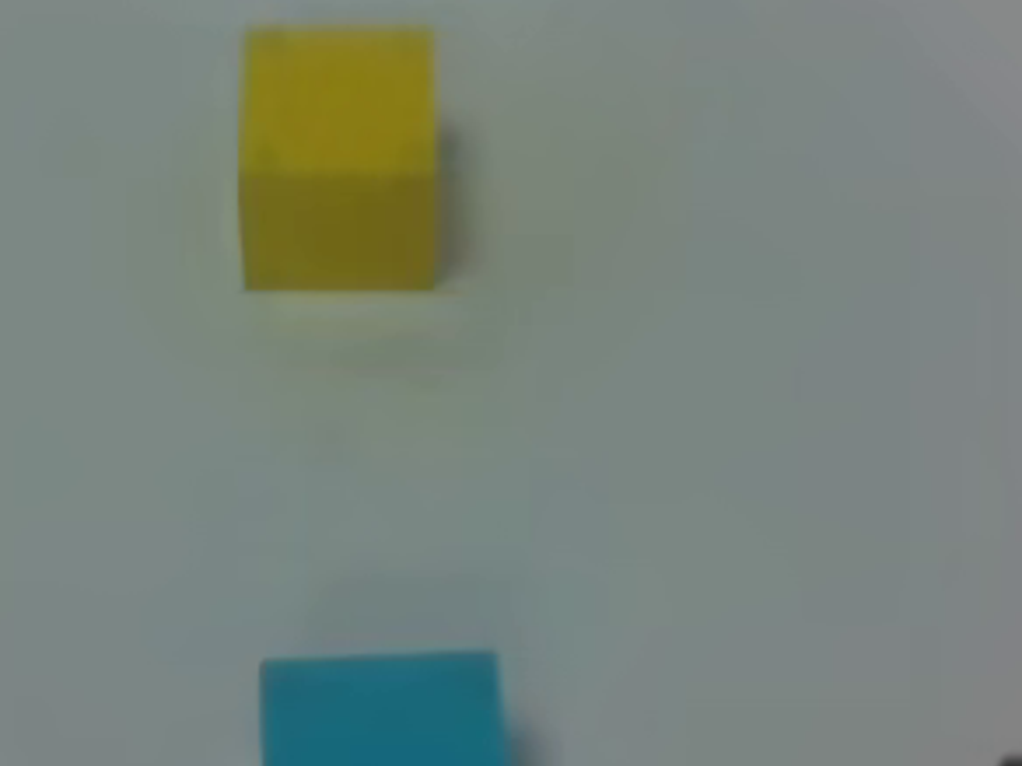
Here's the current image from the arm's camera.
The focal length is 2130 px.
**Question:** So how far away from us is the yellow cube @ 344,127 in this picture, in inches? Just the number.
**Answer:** 17.0

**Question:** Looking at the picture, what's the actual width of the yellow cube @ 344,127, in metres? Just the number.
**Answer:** 0.039

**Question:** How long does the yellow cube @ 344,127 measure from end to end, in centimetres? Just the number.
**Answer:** 5.4

